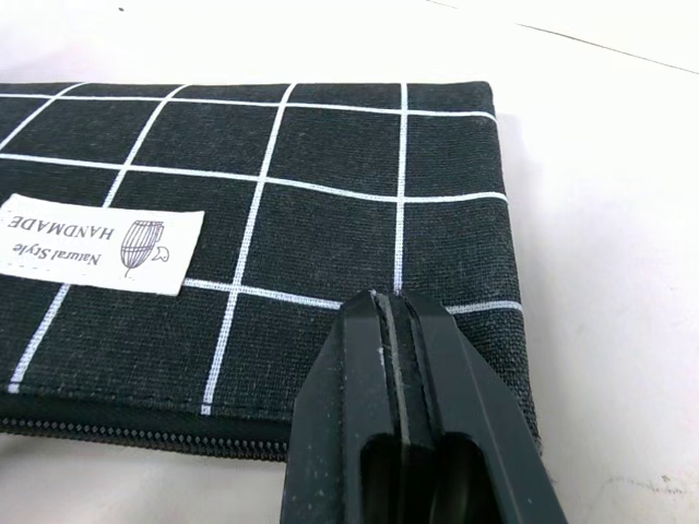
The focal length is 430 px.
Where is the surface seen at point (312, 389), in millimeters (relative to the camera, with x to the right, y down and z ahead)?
(-5, 19, 65)

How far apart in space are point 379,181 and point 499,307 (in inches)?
1.96

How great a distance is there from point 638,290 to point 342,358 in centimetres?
9.9

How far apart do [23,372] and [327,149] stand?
3.74 inches

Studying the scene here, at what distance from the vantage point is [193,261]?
0.345 feet

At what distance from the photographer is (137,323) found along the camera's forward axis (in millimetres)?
94

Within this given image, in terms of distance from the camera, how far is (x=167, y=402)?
0.09m

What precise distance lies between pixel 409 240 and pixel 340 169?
33mm

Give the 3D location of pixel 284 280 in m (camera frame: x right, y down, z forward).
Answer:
(-0.014, 0.004, 0.102)

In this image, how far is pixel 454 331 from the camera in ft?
0.24

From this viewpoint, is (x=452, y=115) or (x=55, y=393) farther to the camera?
(x=452, y=115)

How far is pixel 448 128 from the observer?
136 mm

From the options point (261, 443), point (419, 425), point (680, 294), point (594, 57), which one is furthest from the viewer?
point (594, 57)

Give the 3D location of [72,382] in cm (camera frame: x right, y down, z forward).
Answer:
(-5.6, 2.5, 8.7)

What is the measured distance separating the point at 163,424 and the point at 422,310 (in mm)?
56

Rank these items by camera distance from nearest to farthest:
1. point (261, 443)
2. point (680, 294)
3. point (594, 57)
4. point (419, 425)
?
point (419, 425)
point (261, 443)
point (680, 294)
point (594, 57)

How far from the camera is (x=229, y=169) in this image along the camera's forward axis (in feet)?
0.42

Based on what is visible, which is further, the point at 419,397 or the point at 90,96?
the point at 90,96

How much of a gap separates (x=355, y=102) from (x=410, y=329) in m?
0.10

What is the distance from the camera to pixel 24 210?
12.0cm

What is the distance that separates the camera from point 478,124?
135 mm

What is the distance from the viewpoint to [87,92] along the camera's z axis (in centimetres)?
15.6

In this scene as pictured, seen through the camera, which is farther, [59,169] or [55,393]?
[59,169]
